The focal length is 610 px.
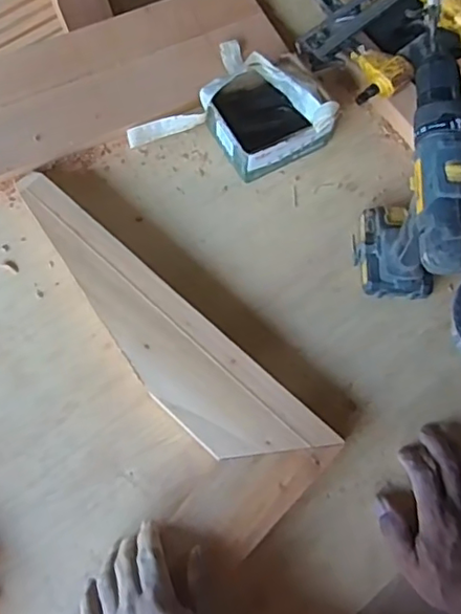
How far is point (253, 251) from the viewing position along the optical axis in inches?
28.01

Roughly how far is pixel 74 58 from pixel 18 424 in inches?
18.31

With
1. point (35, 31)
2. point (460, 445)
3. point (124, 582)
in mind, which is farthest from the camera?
point (35, 31)

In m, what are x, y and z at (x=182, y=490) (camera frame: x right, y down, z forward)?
(-0.049, 0.180, 0.643)

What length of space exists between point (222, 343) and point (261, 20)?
0.45 meters

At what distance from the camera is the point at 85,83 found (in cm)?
76.0

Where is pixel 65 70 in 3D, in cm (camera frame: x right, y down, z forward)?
(-21.7, -31.3, 76.3)

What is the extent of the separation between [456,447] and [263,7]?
0.62 metres

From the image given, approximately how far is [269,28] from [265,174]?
0.22 m

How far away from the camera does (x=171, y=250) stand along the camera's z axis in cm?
71.9

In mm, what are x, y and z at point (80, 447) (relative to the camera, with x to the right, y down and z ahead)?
(-156, 140, 653)

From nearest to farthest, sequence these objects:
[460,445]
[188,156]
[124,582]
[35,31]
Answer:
[124,582], [460,445], [188,156], [35,31]

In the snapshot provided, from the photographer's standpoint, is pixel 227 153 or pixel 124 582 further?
pixel 227 153

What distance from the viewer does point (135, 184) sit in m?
0.74

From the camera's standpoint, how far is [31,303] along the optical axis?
689 mm

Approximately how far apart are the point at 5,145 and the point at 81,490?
0.42 meters

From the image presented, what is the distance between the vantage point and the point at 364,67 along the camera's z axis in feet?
2.39

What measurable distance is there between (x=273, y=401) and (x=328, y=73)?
44.3cm

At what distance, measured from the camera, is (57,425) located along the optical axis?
658mm

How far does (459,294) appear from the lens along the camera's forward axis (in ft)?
1.99

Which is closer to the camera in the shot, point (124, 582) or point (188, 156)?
point (124, 582)

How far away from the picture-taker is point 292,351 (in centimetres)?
67.9
